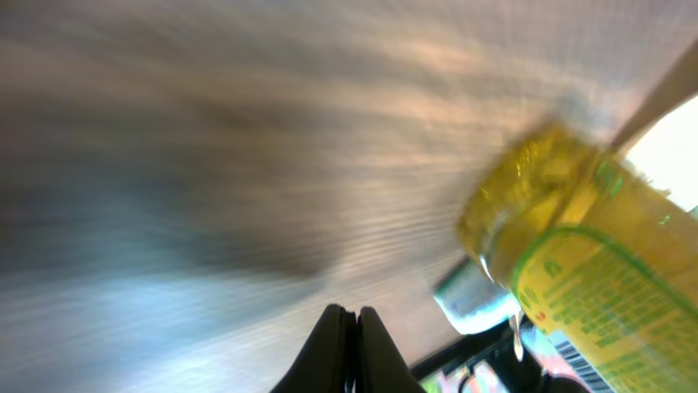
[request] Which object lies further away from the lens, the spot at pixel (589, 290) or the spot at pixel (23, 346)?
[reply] the spot at pixel (589, 290)
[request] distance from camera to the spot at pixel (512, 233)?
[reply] approx. 10.1 cm
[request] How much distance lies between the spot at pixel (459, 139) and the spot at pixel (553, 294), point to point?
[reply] approx. 5.0 cm
